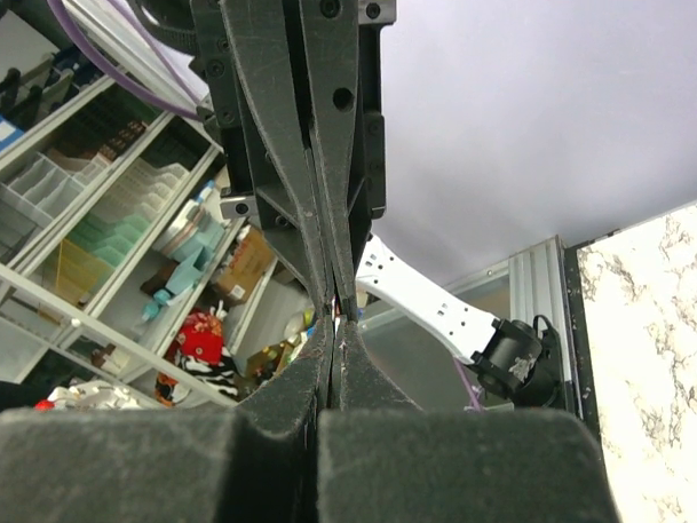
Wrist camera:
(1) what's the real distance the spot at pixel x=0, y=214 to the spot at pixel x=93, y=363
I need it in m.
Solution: Roughly 0.77 m.
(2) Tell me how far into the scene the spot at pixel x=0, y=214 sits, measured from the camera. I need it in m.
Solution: Depth: 1.91 m.
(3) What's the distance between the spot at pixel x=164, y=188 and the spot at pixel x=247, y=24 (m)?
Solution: Roughly 2.56 m.
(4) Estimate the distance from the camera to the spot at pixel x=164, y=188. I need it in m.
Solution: About 2.50 m.
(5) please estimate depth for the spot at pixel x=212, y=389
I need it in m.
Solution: Somewhere near 2.10 m.
